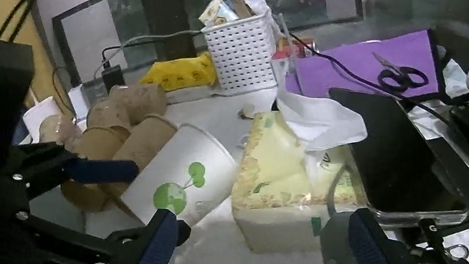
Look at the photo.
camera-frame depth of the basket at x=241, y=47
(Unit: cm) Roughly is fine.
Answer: about 42 centimetres
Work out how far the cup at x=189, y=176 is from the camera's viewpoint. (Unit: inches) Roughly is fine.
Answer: about 8 inches
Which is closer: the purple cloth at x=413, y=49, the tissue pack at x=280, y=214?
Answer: the tissue pack
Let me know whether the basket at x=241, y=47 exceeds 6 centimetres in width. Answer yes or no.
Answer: yes
